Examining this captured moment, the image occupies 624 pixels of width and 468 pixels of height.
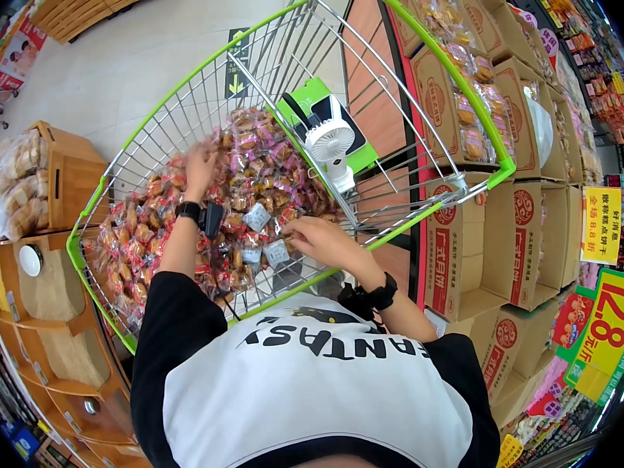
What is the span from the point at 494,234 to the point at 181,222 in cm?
87.0

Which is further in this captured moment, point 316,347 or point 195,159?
point 195,159

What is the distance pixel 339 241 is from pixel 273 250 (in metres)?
0.34

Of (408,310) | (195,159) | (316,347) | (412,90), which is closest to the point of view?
(316,347)

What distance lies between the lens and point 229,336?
24.6 centimetres

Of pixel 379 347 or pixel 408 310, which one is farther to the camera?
pixel 408 310

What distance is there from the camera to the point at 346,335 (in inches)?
10.19

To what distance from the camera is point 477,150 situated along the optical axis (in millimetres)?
501

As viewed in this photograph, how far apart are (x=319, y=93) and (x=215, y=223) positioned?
1.280 feet

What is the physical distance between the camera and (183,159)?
571 millimetres

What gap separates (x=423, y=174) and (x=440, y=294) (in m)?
0.35

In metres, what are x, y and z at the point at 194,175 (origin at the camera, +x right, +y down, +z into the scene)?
(-0.242, -0.118, 0.440)

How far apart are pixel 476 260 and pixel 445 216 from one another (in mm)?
297

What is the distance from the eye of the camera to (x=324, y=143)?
386mm

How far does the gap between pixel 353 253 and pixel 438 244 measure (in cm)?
39.6

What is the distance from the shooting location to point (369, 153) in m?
0.55

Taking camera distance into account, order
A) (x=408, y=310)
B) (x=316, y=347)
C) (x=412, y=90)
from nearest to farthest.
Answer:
(x=316, y=347)
(x=408, y=310)
(x=412, y=90)

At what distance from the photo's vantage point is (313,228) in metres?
0.36

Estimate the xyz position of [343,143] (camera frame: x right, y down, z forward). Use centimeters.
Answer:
(5.8, -16.2, 40.7)

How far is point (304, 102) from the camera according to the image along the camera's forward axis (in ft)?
1.70

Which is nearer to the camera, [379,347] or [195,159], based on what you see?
[379,347]

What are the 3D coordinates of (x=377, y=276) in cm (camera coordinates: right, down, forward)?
(9.5, 6.2, 33.7)

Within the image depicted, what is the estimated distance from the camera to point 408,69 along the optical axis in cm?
59.7
